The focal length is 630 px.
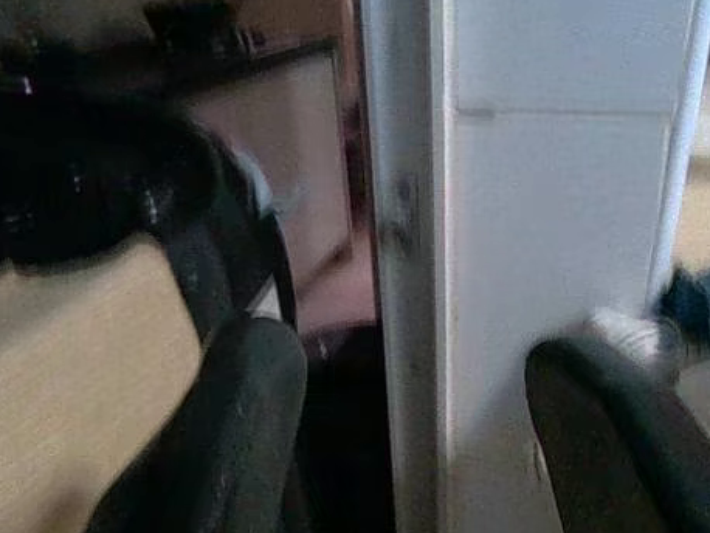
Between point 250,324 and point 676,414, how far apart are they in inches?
2.34

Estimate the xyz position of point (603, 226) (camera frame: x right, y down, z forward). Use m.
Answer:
(0.157, -0.025, 0.398)

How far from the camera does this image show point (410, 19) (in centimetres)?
36.6

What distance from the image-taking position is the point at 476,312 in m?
0.461

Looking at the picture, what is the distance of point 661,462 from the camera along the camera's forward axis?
64mm

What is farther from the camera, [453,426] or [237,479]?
[453,426]

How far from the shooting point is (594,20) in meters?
0.342

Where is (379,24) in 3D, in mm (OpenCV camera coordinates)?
(14, -140, 371)

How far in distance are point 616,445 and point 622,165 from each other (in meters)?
0.339

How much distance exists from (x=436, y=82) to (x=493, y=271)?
13.7 cm

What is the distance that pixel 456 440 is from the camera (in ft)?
1.733

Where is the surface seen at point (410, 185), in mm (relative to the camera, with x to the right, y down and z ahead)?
(36, -53, 415)

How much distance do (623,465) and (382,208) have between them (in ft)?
1.202

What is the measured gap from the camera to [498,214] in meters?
0.418

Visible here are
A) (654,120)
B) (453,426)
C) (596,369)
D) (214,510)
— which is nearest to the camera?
(214,510)

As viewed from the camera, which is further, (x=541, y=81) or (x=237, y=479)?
(x=541, y=81)

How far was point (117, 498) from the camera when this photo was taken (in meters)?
0.063

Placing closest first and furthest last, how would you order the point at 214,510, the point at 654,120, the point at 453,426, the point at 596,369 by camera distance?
the point at 214,510
the point at 596,369
the point at 654,120
the point at 453,426

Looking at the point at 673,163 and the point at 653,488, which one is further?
the point at 673,163

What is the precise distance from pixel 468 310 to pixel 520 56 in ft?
0.594

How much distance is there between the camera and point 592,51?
0.350 metres

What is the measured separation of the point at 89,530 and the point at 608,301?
0.404 metres

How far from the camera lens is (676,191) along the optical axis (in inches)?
14.66
